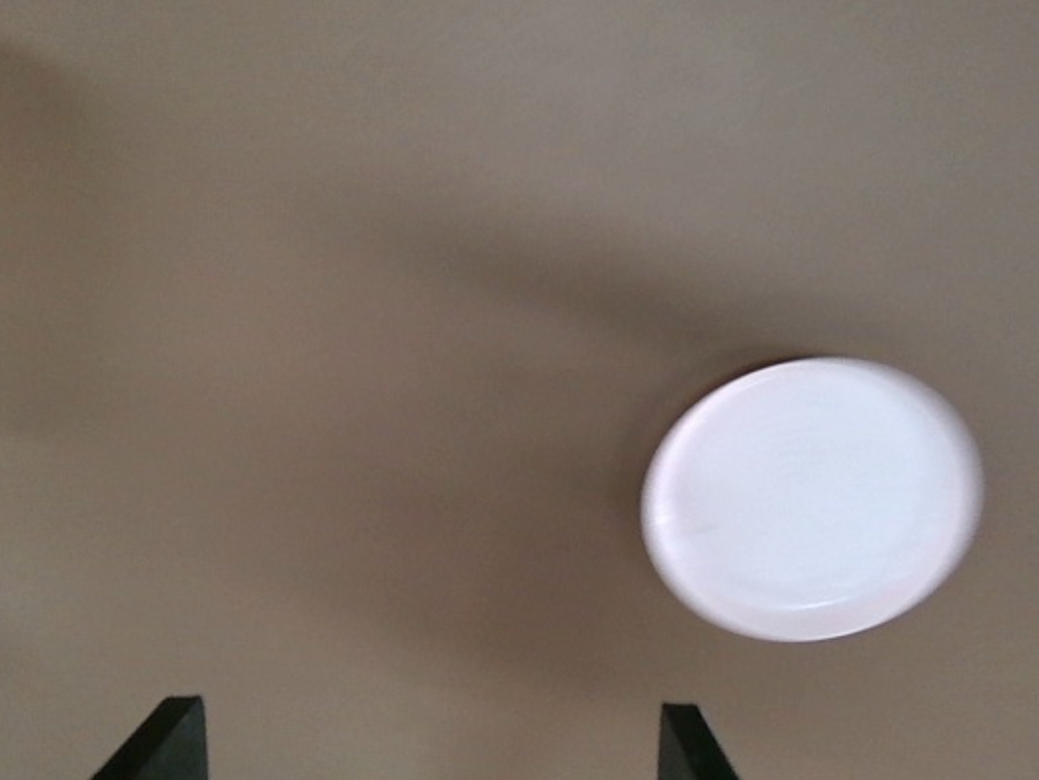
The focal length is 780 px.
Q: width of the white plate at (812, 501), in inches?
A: 7.9
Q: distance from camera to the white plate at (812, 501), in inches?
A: 18.8
